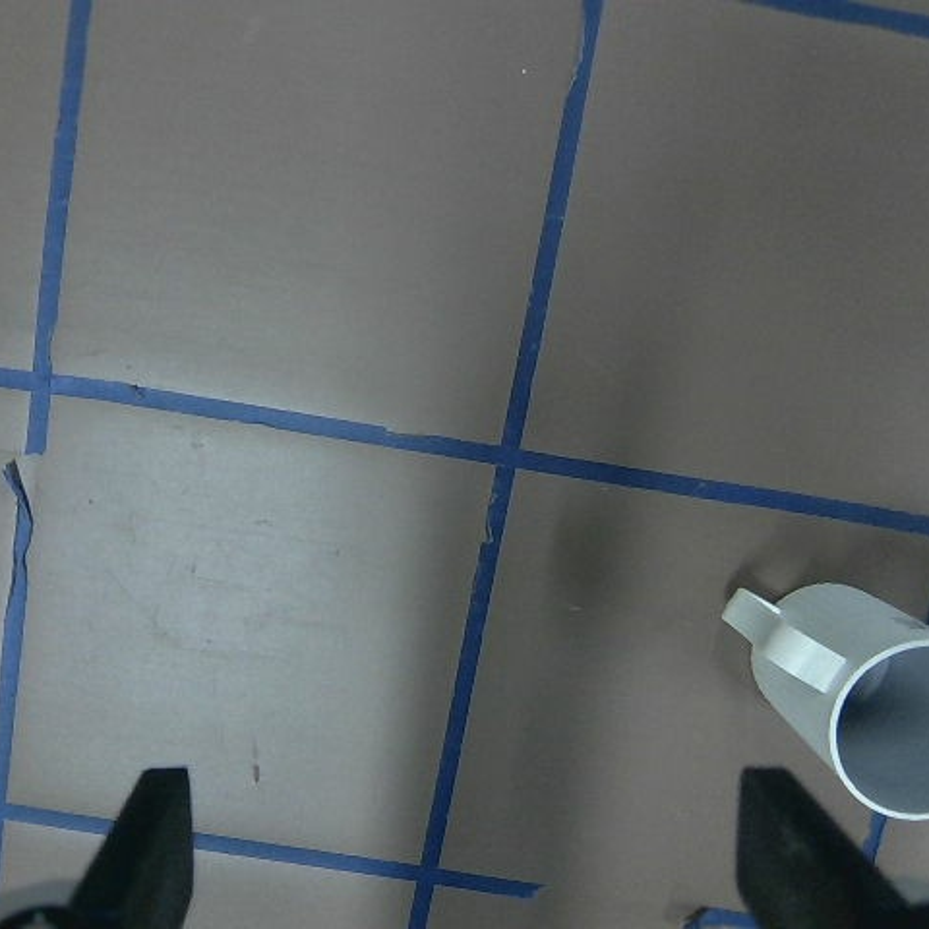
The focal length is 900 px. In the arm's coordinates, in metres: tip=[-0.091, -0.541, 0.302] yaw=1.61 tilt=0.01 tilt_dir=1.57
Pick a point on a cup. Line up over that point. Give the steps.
Cup: pixel (897, 701)
Where the gripper would land: (411, 511)
Gap right in the picture ≈ 0.244 m
Gap up in the picture ≈ -0.101 m
Picture right, in the arm's axes = (cos(yaw), sin(yaw)) = (cos(1.61), sin(1.61)) = (-0.039, 0.999)
Picture up, in the arm's axes = (-sin(yaw), cos(yaw)) = (-0.999, -0.039)
Move = gap right × picture right + gap up × picture up = 0.244 × (-0.039, 0.999) + (-0.101) × (-0.999, -0.039) = (0.091, 0.248) m
Target = tip + move = (-0.091, -0.541) + (0.091, 0.248) = (0.000, -0.293) m
Distance to move = √(0.091² + 0.248²) = 0.264 m
Lined up already (within 0.02 m)? 0.264 ≥ 0.02, so no
